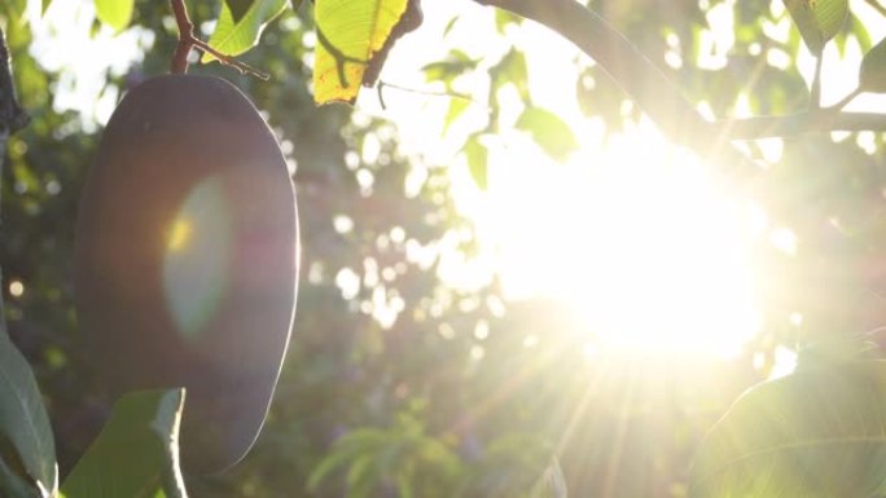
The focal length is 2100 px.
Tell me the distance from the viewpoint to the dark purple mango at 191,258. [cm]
68.3
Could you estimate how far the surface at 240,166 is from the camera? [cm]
69.9
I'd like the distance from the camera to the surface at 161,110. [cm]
70.5
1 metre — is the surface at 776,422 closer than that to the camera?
Yes
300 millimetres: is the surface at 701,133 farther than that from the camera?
Yes
